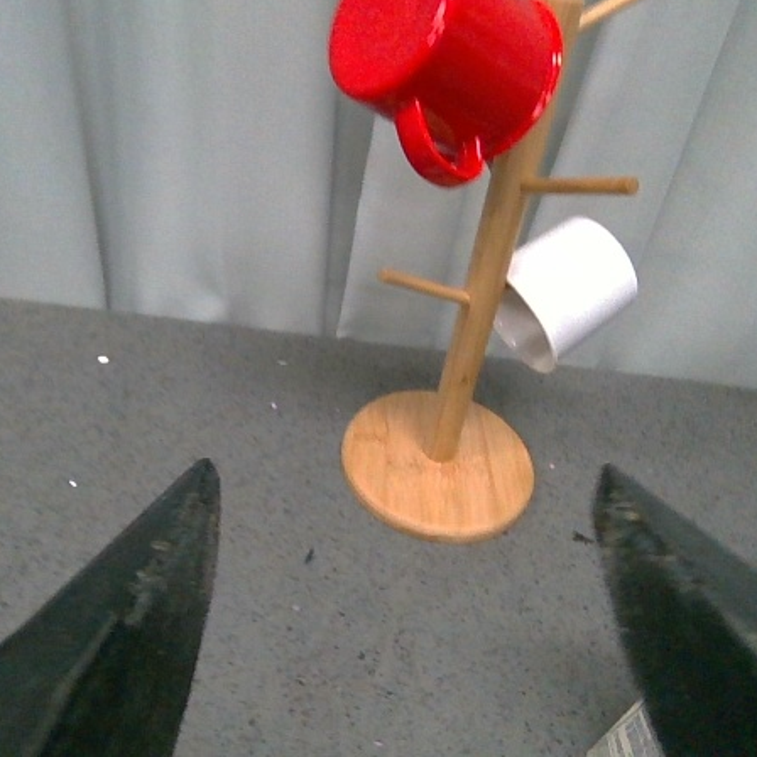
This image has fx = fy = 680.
how much the gripper must go left-right, up-down and front-back for touching the red cup?
Options: right by 0.029 m / up by 0.043 m / forward by 0.186 m | left by 0.029 m / up by 0.043 m / forward by 0.186 m | left by 0.029 m / down by 0.043 m / forward by 0.186 m | right by 0.029 m / down by 0.043 m / forward by 0.186 m
Answer: right by 0.029 m / up by 0.043 m / forward by 0.186 m
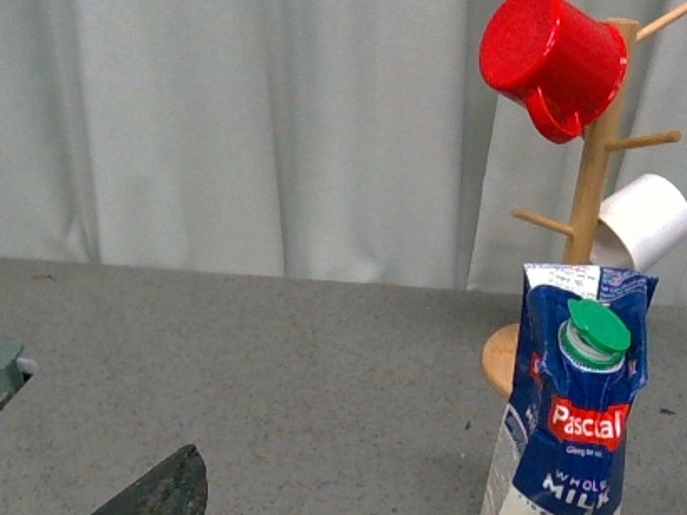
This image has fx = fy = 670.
how much the gripper must go left-right, up-down and front-back for touching the red cup?
Options: right by 0.075 m / up by 0.017 m / forward by 0.354 m | left by 0.075 m / up by 0.017 m / forward by 0.354 m
Answer: right by 0.075 m / up by 0.017 m / forward by 0.354 m
